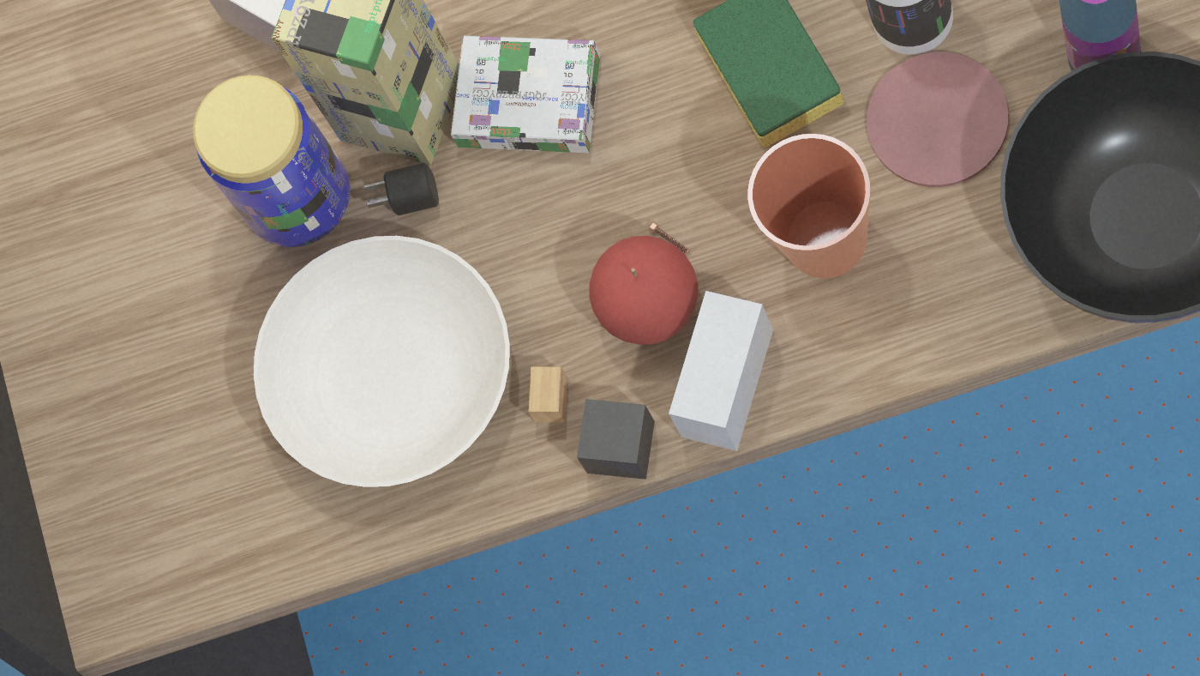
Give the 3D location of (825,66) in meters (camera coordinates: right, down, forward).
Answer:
(0.150, -0.181, 2.607)

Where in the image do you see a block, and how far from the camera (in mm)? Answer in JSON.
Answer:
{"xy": [615, 438], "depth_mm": 2542}

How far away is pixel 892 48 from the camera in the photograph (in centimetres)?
262.7

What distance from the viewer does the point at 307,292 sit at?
2.625 metres

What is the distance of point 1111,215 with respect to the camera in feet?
8.423

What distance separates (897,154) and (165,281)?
506 mm

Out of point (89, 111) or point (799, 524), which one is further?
point (799, 524)

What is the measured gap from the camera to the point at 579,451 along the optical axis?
2543 millimetres

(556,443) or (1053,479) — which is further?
(1053,479)

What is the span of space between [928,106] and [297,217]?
1.403 ft

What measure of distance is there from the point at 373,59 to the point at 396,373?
0.786ft

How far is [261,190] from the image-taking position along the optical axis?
254.7cm

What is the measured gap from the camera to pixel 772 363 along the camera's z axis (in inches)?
101.61

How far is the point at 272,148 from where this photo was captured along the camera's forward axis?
253.2 centimetres

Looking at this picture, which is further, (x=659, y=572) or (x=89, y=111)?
(x=659, y=572)

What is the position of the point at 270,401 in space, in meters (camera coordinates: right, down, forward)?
(-0.219, 0.043, 2.601)

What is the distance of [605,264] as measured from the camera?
2557 millimetres

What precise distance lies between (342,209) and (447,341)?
0.120 meters
